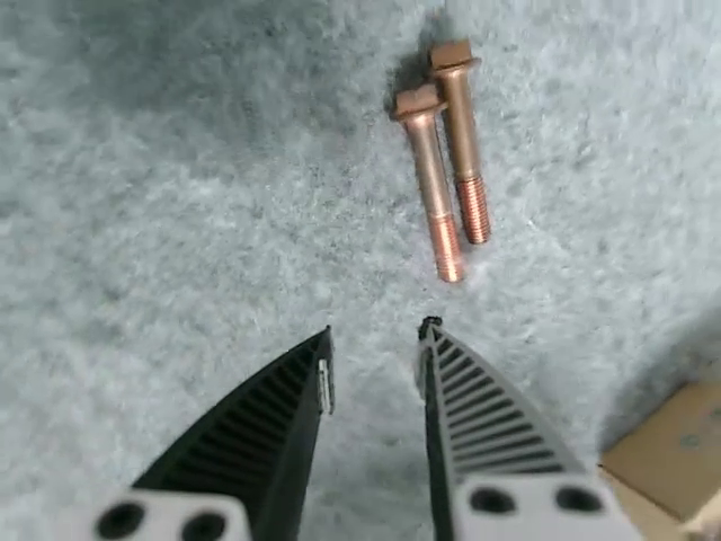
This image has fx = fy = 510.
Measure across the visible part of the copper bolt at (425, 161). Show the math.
Physical span ≈ 7.0 cm
Edge pixels: (417, 89), (438, 274)
Span in the image = √((438 − 417)² + (274 − 89)²) = 186 px
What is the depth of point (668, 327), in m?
0.269
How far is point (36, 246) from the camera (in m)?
0.146
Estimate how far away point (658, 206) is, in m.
0.249
